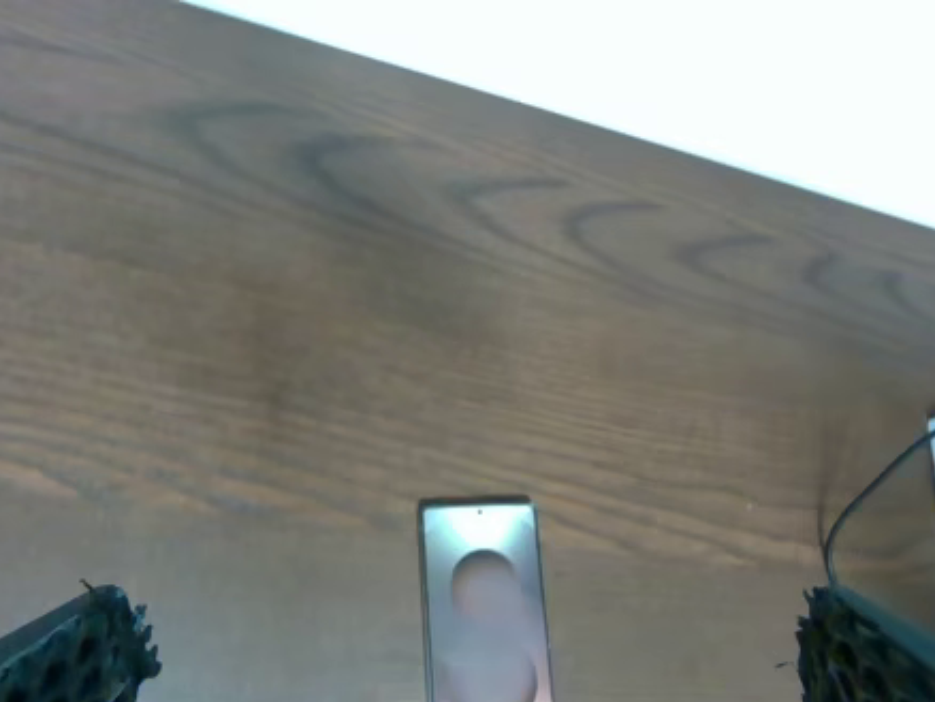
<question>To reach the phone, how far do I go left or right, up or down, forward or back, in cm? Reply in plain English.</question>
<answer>The fingertips need to go 2 cm to the right, 27 cm down and 23 cm forward.</answer>
